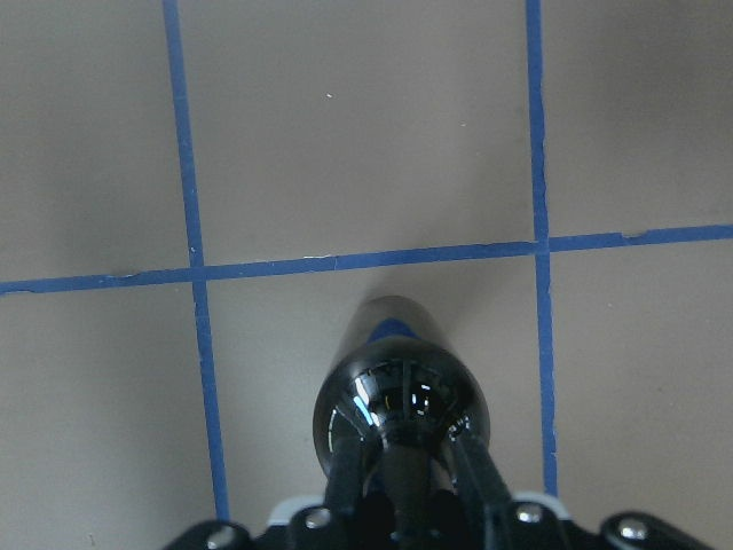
Is pixel (397, 452) or pixel (57, 288) the nearer one?
Pixel (397, 452).
What is the distance between the camera and pixel (549, 38)? I need it in centimetres.
35.3 centimeters.
depth from camera for pixel (218, 32)
I need it in centimetres.
36.0 centimeters.
Compute the depth of pixel (233, 264) in camera coordinates. I need it in centimetres.
37.6 centimeters.
